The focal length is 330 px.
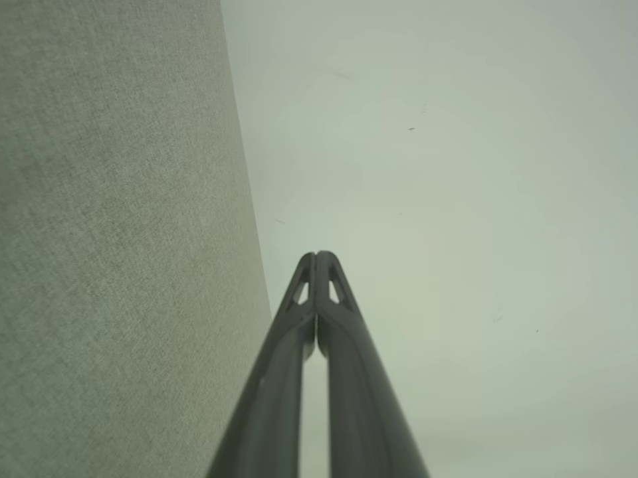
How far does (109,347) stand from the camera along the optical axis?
0.175 m

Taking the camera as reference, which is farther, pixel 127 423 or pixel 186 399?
pixel 186 399

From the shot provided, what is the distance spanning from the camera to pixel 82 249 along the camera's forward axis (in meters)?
0.161

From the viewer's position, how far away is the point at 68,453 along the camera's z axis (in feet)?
0.481

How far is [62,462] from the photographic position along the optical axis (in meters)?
0.143

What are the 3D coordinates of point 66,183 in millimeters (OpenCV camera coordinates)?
(-124, -28, 153)

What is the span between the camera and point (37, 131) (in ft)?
0.452

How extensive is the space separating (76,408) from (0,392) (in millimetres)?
42

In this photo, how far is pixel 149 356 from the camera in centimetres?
21.0

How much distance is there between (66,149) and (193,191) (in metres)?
0.133

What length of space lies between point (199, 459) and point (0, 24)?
324 mm

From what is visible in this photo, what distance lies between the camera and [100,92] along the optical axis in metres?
0.177

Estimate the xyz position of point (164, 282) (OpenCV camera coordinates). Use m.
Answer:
(-0.114, 0.032, 0.232)

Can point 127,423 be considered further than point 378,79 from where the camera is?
No

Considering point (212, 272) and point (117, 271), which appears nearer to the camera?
point (117, 271)

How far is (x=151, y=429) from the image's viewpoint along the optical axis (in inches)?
8.24

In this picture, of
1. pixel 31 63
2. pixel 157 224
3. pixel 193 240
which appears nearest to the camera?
pixel 31 63

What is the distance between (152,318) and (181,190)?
0.349 feet

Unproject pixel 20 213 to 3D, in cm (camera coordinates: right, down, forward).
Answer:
(-12.7, -1.1, 13.0)

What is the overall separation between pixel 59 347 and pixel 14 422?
0.034m

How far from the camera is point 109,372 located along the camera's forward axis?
175 mm

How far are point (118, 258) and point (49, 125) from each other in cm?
7.7

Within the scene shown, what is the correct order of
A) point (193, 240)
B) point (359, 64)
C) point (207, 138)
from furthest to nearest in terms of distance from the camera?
1. point (359, 64)
2. point (207, 138)
3. point (193, 240)
